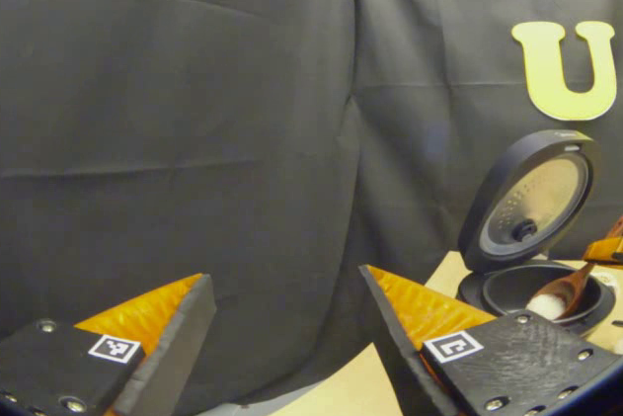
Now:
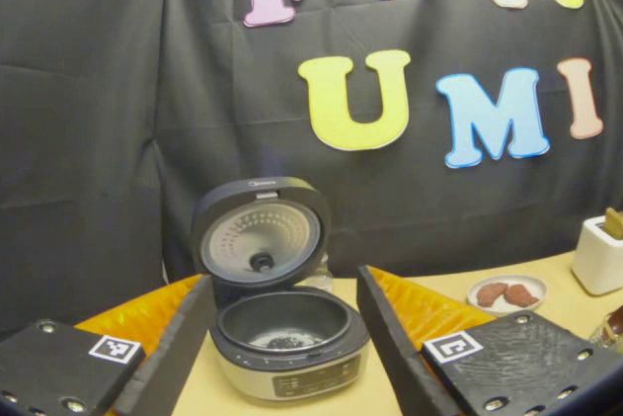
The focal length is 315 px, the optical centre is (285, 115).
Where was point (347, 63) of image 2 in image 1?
[559, 30]
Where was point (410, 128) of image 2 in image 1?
[615, 102]
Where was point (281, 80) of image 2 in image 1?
[494, 42]
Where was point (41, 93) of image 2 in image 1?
[241, 35]
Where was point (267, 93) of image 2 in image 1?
[480, 54]
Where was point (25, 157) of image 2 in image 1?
[219, 106]
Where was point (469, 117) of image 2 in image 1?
out of view
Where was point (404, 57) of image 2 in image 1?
[609, 30]
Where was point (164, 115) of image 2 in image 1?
[365, 72]
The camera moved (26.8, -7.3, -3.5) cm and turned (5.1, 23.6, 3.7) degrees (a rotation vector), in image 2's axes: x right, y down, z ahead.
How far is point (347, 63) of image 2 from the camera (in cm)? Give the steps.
Match in image 1: (559, 30)
Lens distortion: too large to triangulate
Depth ≈ 95.6 cm
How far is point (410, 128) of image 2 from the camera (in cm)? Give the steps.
Match in image 1: (615, 102)
Lens distortion: too large to triangulate
Depth ≈ 89.4 cm
